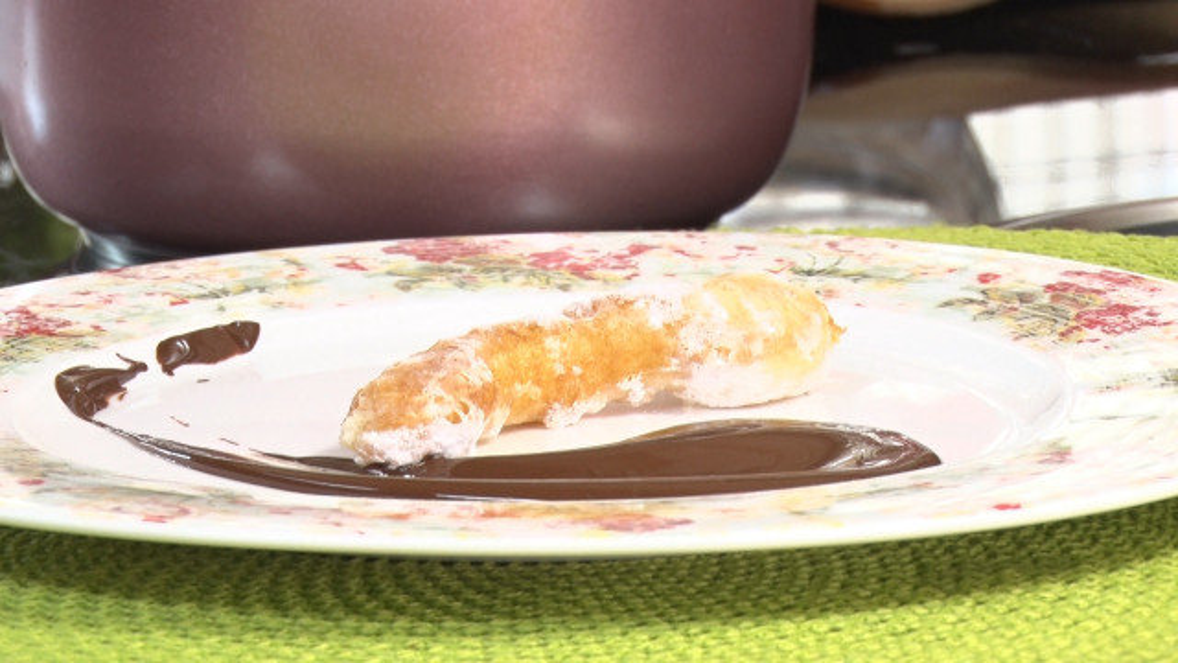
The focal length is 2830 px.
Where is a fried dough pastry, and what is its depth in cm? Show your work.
Pixel: (595, 367)
Endpoints: (345, 418), (831, 319)
Span in the image = √((831 - 345)² + (418 - 319)²) = 496 px
Physical span ≈ 10.5 cm
Distance from the camera = focal length × physical span / span in the image = 2830 × 10.5 / 496 = 59.9 cm
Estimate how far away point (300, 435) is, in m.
0.580
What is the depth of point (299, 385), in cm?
61.9
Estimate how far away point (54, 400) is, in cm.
59.2
